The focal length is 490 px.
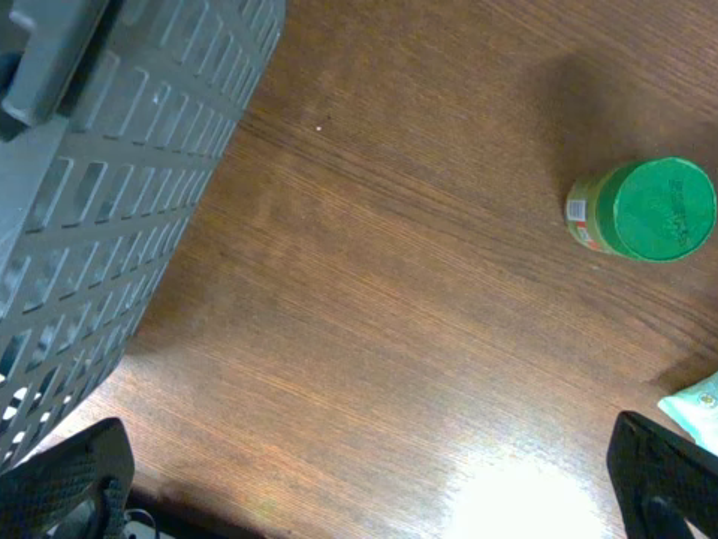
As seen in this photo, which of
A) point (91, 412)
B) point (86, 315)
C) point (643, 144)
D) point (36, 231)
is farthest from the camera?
point (91, 412)

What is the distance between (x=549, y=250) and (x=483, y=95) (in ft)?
0.439

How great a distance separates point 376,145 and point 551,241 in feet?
0.524

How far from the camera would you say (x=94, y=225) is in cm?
21.1

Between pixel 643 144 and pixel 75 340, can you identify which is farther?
pixel 643 144

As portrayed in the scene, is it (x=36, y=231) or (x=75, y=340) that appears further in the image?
(x=75, y=340)

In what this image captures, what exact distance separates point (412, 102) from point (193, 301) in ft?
0.784

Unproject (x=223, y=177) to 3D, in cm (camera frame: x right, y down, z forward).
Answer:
(-10.8, -7.4, 39.3)

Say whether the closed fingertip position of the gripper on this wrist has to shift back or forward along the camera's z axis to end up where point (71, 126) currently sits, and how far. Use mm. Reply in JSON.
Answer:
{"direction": "forward", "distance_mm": 51}

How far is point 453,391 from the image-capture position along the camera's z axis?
0.403 metres

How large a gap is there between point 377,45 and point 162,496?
42.1 cm

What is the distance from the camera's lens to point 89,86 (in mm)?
149

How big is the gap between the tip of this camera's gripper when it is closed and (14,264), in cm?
14.3

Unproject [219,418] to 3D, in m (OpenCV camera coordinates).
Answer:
(-0.119, 0.127, 0.418)

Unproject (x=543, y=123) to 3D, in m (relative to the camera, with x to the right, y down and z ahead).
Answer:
(0.145, -0.115, 0.376)

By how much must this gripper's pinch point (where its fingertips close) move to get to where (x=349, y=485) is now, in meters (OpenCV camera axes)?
(-0.010, 0.153, 0.324)

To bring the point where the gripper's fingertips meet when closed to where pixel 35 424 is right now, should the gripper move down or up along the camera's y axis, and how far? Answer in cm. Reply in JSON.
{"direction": "down", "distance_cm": 5.3}

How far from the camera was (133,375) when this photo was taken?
417 millimetres

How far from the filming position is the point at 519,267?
388mm

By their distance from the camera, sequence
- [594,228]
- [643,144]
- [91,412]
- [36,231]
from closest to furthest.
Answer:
[36,231] → [594,228] → [643,144] → [91,412]

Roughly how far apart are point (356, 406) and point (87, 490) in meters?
0.339

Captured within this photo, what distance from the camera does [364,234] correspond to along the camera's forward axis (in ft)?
1.286

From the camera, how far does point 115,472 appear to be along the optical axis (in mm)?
91

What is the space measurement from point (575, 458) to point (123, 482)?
40.4cm

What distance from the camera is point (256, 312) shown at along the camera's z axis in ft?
1.327

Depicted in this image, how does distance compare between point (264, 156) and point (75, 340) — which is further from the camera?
point (264, 156)

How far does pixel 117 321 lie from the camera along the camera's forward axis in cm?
33.2
